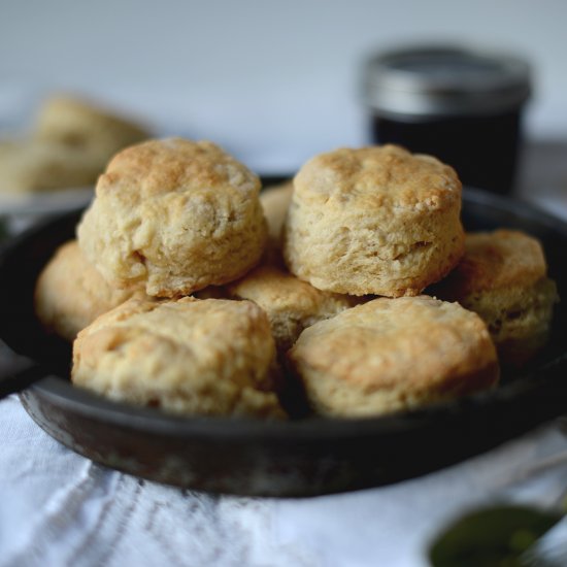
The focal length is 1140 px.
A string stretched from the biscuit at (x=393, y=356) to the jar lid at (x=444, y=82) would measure 9.8 in.
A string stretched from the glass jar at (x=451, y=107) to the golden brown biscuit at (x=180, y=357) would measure 10.4 in.
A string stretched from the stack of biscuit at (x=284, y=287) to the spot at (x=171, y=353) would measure 2.3 in.
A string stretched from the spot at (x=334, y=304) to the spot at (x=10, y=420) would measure 4.6 in.
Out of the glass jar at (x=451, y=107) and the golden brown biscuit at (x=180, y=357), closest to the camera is the golden brown biscuit.
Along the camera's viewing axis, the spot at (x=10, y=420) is 15.3 in out.
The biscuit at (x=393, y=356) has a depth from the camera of 13.8 in.
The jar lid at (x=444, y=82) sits 22.1 in from the camera.
